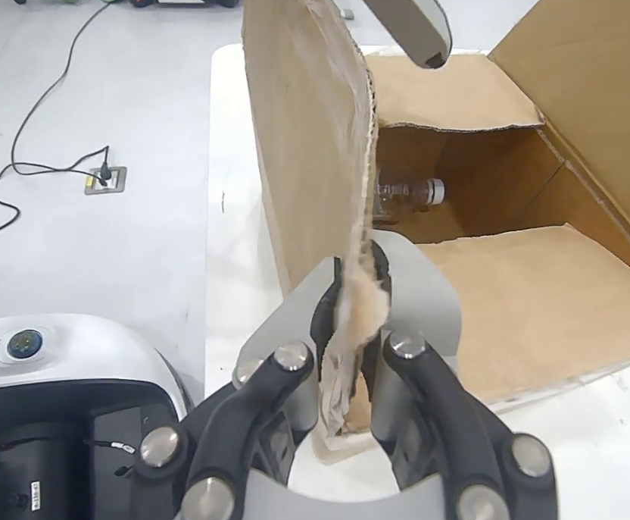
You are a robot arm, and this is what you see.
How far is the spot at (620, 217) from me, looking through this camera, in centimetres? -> 23.3 centimetres.
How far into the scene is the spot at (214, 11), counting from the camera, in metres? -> 1.894 metres.
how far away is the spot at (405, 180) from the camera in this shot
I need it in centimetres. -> 38.3 centimetres.
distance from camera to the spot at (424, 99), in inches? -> 11.2 inches.
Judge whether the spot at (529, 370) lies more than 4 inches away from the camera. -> Yes.
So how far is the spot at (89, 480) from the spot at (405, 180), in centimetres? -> 67.6 centimetres.
